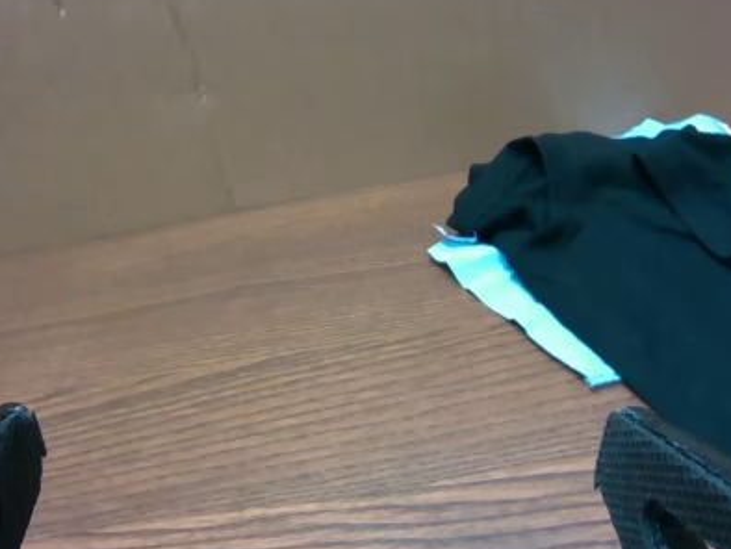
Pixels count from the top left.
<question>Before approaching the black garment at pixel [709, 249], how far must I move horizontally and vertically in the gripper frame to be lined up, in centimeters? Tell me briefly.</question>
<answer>You'd move 23.9 cm to the right and 9.9 cm down.</answer>
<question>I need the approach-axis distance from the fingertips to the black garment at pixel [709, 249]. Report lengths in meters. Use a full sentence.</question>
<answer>The black garment at pixel [709, 249] lies ahead of the gripper tips, along the gripper axis, by 0.257 m.</answer>
